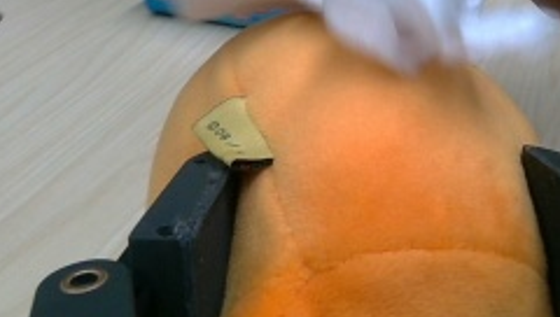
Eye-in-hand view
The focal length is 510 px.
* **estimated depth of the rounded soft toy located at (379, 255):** 7.3 centimeters
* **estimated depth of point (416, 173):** 7.7 centimeters
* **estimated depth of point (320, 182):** 7.7 centimeters
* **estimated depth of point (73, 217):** 25.1 centimeters
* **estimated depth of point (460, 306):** 7.1 centimeters
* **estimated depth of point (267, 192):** 8.1 centimeters
